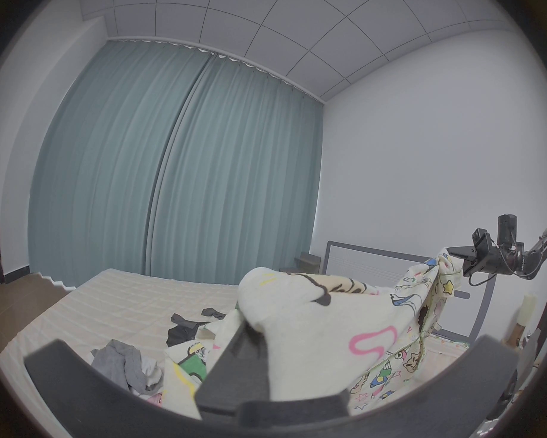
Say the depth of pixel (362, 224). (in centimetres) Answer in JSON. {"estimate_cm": 128.5}
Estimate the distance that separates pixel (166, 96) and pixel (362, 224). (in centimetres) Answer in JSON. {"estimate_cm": 223.8}
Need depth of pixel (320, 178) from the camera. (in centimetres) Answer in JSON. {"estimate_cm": 192.8}
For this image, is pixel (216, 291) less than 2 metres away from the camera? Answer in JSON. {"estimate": true}
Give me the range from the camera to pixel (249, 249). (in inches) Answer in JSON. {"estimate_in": 59.3}
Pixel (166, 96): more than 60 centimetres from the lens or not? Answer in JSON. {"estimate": true}
